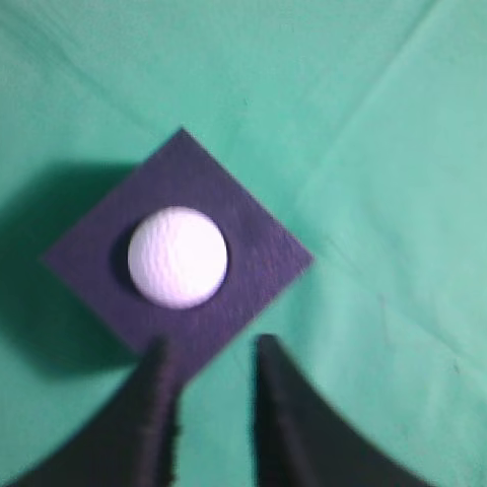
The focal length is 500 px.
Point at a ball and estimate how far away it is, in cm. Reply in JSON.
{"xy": [177, 258], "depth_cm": 19.0}
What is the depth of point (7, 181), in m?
0.291
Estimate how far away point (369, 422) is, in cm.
28.7
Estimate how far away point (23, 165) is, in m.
0.292
